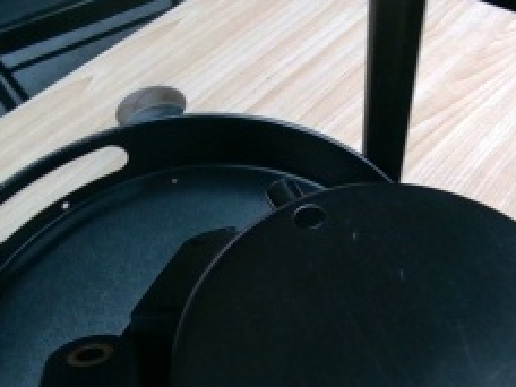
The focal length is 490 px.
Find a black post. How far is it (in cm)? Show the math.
Position in the image: (390, 64)
Opposite edges: (368, 84), (413, 86)
Size in the image = sqrt((413 - 368)^2 + (86 - 84)^2) = 45 px
Actual size: about 1.9 cm
Depth = focal length * actual size / size in the image = 490 * 1.9 / 45 = 20.7 cm
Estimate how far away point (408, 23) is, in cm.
17.7
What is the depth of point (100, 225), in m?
0.285
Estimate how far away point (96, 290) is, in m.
0.261
